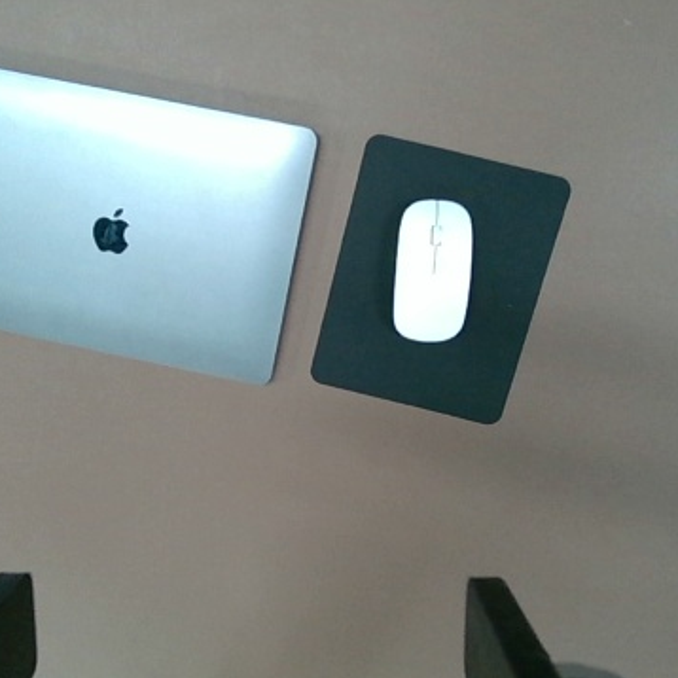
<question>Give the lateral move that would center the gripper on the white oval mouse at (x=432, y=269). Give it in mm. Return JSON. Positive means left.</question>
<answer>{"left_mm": -115}</answer>
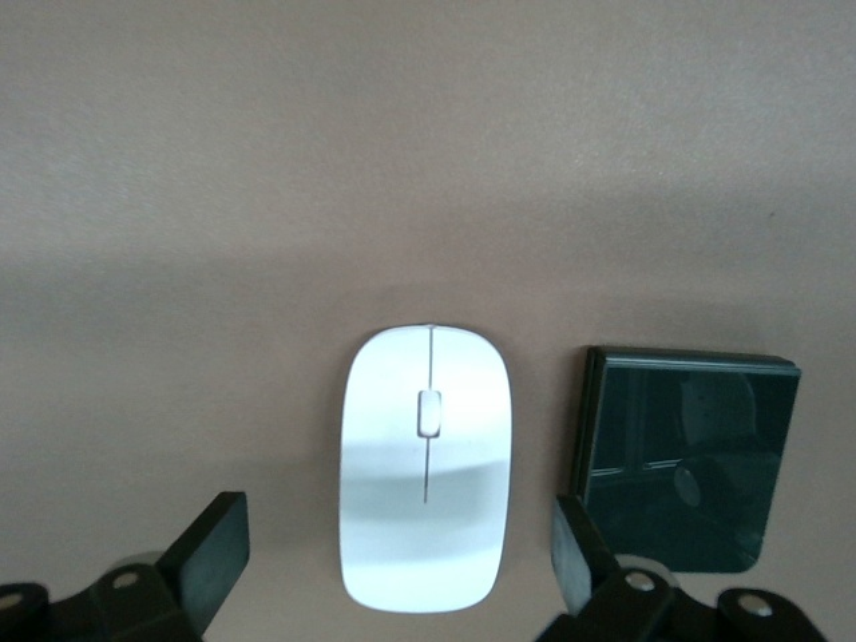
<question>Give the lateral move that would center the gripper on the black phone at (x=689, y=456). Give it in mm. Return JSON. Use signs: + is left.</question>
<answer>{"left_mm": -103}</answer>
